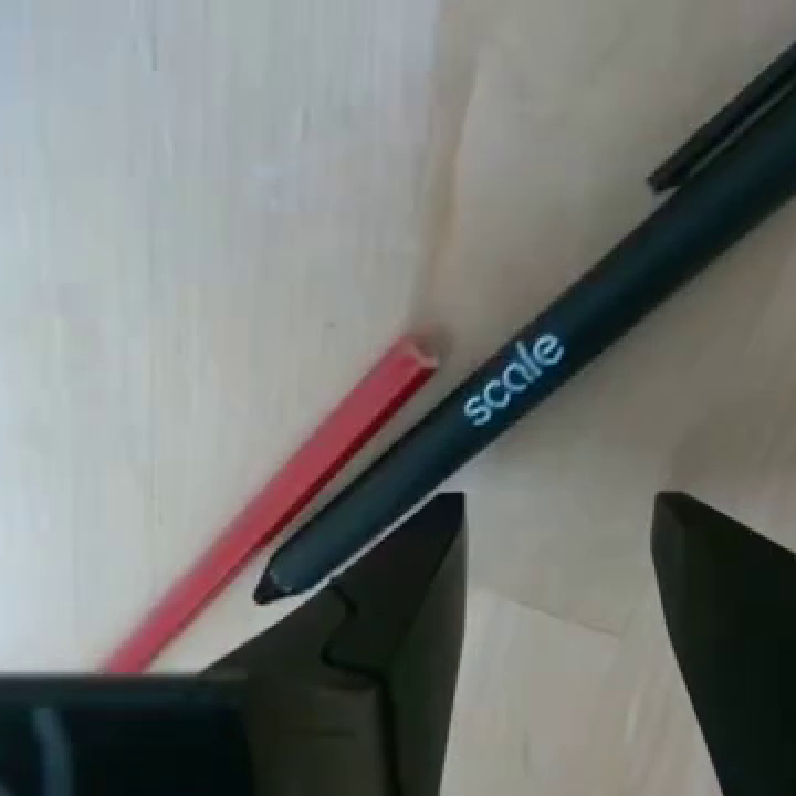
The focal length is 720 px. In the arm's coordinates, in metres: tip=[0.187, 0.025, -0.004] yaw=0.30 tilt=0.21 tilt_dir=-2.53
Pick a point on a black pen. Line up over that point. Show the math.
Black pen: pixel (560, 352)
Going straight down, the gripper lands at: (578, 476)
Gap right in the image ≈ -0.002 m
Gap up in the image ≈ 0.026 m
Image right, in the arm's axes = (cos(yaw), sin(yaw)) = (cos(0.30), sin(0.30)) = (0.955, 0.296)
Image up, in the arm's axes = (-sin(yaw), cos(yaw)) = (-0.296, 0.955)
Move = gap right · image right + gap up · image up = -0.002 · (0.955, 0.296) + 0.026 · (-0.296, 0.955) = (-0.010, 0.024) m
New position = tip + move = (0.187, 0.025) + (-0.010, 0.024) = (0.177, 0.049) m
Length of the move = √((-0.010)² + 0.024²) = 0.026 m
Lined up before moving (within 0.02 m)? 0.026 ≥ 0.02, so no
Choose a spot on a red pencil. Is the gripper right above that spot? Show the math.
Red pencil: pixel (277, 509)
Going straight down, the gripper lands at: (578, 476)
Gap right in the image ≈ -0.059 m
Gap up in the image ≈ -0.014 m
Image right, in the arm's axes = (cos(yaw), sin(yaw)) = (cos(0.30), sin(0.30)) = (0.955, 0.296)
Image up, in the arm's axes = (-sin(yaw), cos(yaw)) = (-0.296, 0.955)
Move = gap right · image right + gap up · image up = -0.059 · (0.955, 0.296) + (-0.014) · (-0.296, 0.955) = (-0.052, -0.031) m
New position = tip + move = (0.187, 0.025) + (-0.052, -0.031) = (0.135, -0.006) m
Length of the move = √((-0.052)² + (-0.031)²) = 0.061 m
Lined up (within 0.02 m)? 0.061 ≥ 0.02, so no
